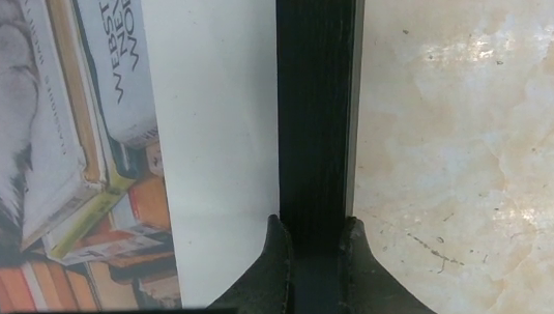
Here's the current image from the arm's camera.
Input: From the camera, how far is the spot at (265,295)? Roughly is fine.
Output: 9 centimeters
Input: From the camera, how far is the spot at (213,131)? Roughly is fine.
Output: 20 centimeters
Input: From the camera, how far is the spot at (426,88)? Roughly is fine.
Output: 18 centimeters
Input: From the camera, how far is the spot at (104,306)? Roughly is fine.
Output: 27 centimeters
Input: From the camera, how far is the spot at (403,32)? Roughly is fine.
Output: 18 centimeters
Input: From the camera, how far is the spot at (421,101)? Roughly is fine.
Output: 18 centimeters
